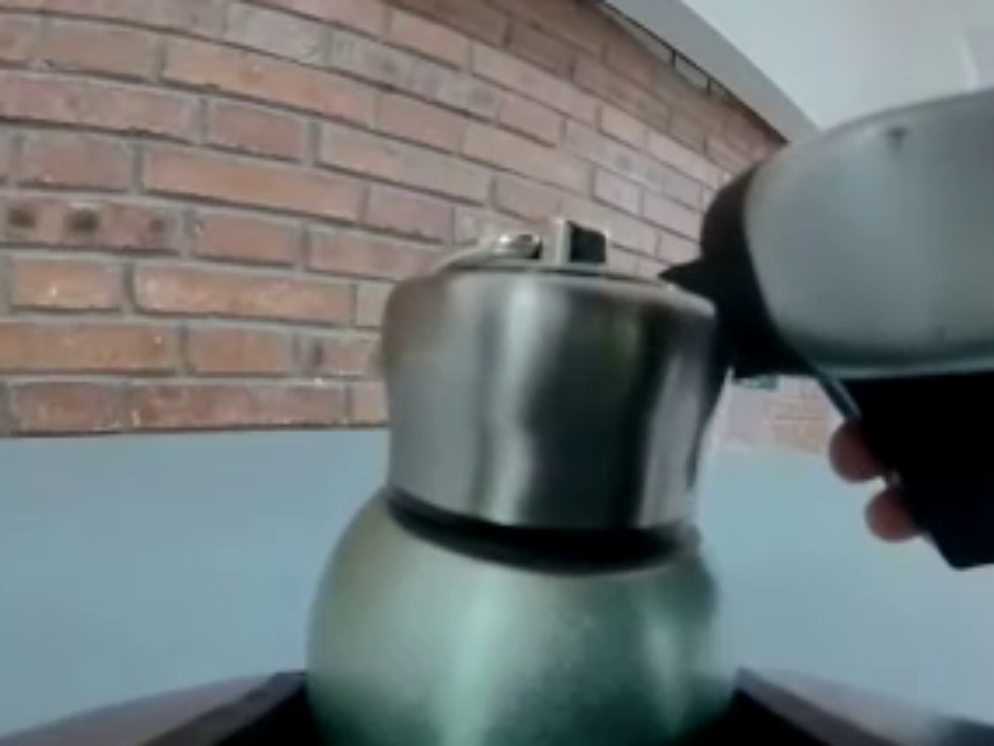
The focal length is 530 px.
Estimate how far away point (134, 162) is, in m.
0.412
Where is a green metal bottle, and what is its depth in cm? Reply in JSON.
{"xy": [523, 691], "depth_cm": 7.4}
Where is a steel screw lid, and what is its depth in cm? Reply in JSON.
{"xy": [544, 394], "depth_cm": 7.2}
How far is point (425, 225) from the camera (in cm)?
61.7
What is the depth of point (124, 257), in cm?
42.6
